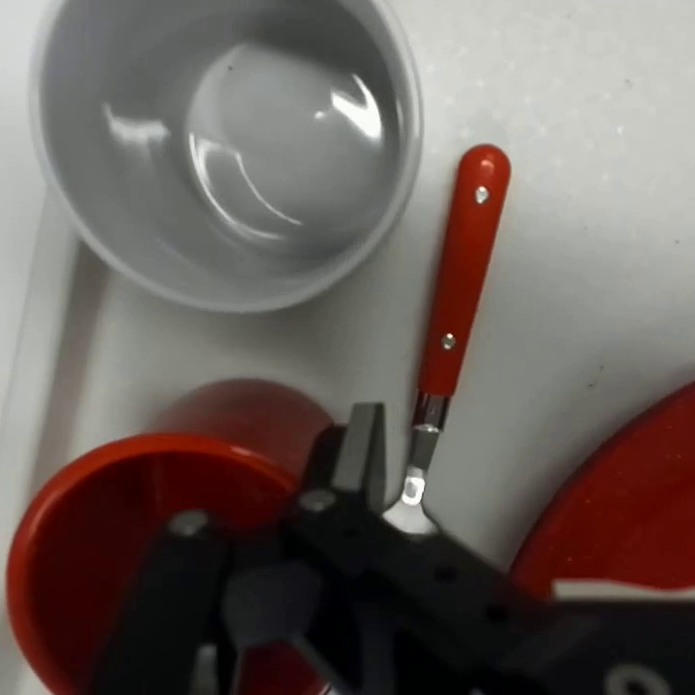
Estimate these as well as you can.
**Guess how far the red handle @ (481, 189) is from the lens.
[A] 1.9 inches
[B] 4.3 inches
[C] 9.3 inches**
C

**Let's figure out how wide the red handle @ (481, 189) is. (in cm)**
1.6 centimetres

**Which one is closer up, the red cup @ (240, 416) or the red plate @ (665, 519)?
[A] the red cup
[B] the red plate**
A

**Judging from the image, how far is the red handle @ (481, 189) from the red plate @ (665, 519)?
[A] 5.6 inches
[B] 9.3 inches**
A

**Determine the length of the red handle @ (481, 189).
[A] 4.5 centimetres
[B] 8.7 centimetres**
B

